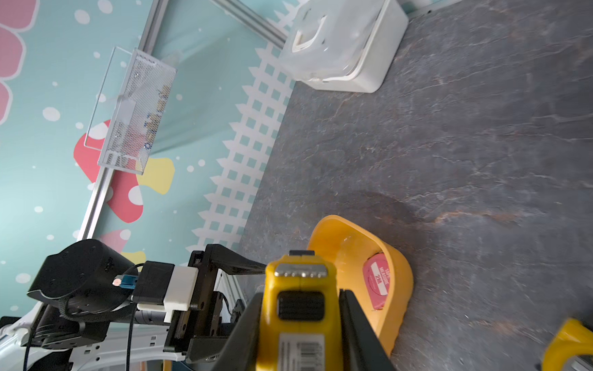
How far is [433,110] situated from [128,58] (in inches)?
28.34

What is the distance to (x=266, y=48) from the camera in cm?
74.4

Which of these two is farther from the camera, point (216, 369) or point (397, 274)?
point (397, 274)

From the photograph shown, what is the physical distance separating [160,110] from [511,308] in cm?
66.9

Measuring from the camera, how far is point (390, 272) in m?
0.254

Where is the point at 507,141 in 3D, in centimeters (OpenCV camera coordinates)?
(23.6, -4.6, 24.8)

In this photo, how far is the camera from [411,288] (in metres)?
0.284

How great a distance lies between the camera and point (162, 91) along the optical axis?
0.525 meters

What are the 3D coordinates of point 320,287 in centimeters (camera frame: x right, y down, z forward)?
(0.8, 3.0, 7.3)

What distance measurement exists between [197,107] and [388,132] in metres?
0.569

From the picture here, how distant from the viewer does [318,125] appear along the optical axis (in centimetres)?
57.7

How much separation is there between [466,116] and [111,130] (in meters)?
0.646

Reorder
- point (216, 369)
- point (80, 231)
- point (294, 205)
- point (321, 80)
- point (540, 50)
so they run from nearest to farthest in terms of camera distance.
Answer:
1. point (216, 369)
2. point (540, 50)
3. point (321, 80)
4. point (294, 205)
5. point (80, 231)

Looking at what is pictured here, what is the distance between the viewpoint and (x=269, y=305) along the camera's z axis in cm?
7.3

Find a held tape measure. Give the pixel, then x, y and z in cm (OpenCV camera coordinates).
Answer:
(299, 336), at (0.1, 4.2, 7.0)

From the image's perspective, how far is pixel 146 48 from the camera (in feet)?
1.949

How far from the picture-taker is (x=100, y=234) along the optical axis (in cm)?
67.1

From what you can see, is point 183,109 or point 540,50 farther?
point 183,109
